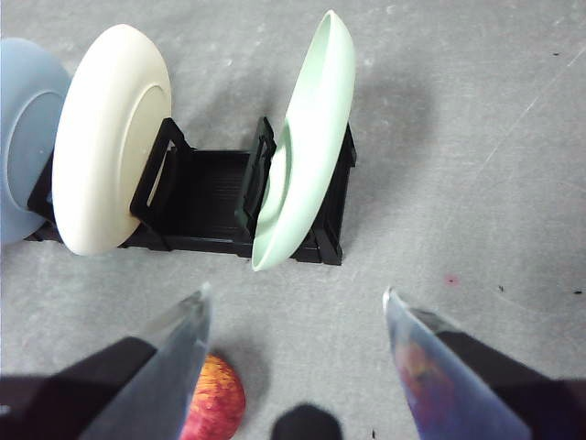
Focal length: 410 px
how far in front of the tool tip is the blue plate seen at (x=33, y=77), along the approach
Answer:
26.4 cm.
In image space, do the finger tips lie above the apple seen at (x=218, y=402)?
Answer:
Yes.
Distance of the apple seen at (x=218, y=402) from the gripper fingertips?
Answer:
19.1 cm.
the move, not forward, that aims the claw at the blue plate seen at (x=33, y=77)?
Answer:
23.1 cm left and 5.7 cm up.
